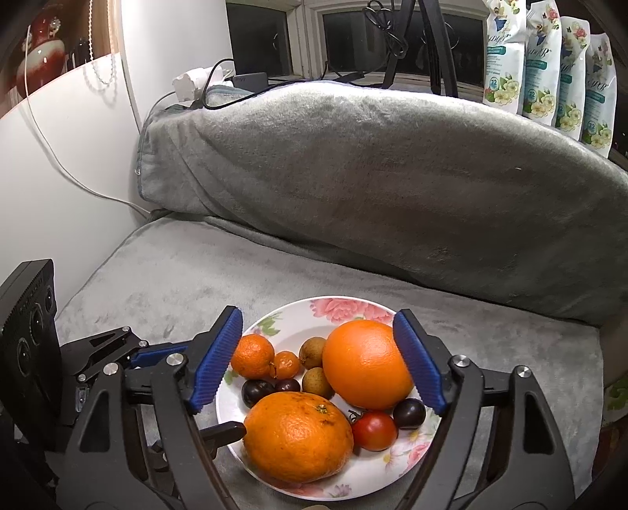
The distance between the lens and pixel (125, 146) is 34.2 cm.
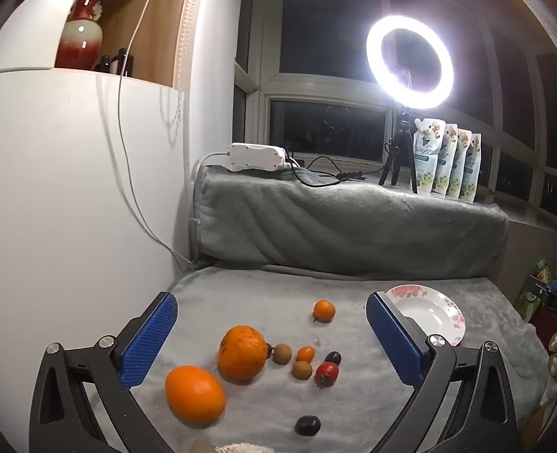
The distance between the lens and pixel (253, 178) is 45.6 cm.
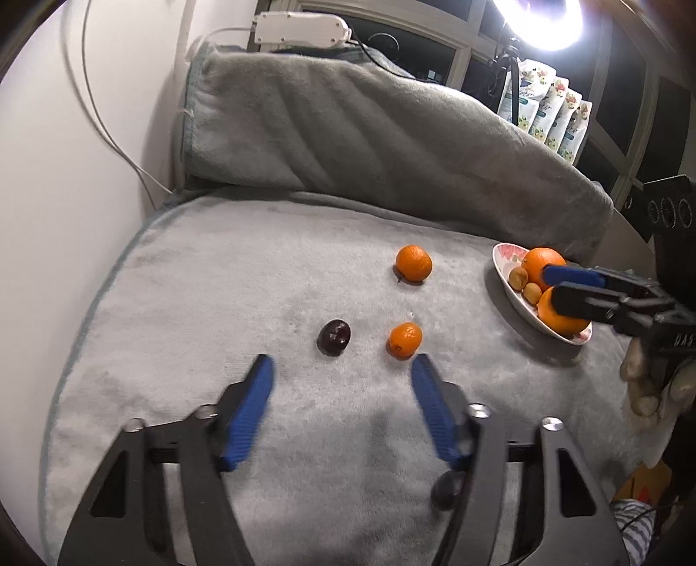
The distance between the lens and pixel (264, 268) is 23.1 cm.
